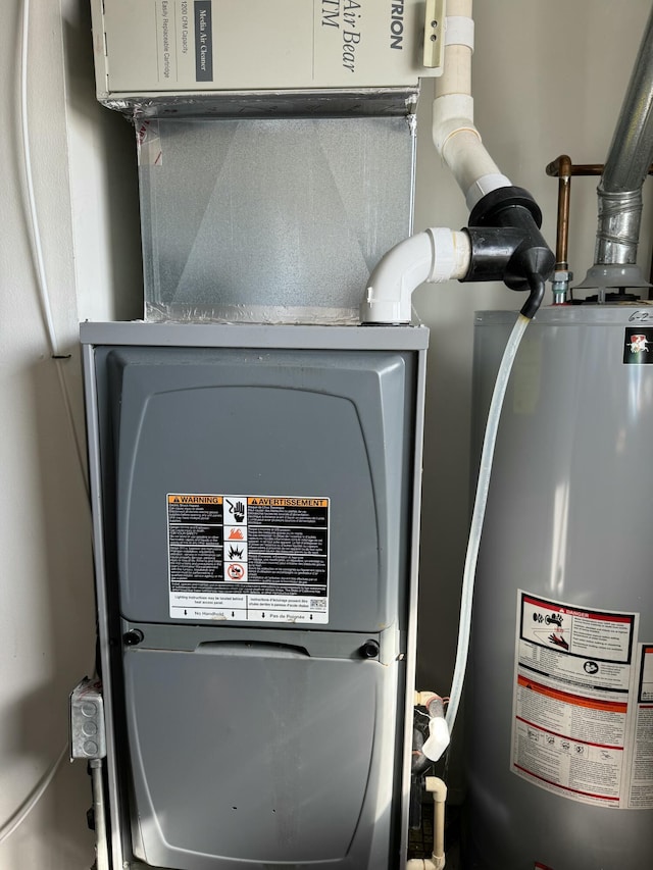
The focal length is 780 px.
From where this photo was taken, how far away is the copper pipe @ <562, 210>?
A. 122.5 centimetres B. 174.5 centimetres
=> A
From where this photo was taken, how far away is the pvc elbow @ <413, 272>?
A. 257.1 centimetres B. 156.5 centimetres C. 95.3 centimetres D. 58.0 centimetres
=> C
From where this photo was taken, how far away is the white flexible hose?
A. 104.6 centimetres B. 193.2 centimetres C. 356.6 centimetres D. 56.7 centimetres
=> A
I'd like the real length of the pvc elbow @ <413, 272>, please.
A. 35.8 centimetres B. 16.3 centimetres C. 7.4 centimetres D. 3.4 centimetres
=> B
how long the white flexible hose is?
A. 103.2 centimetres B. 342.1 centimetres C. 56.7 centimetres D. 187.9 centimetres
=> C
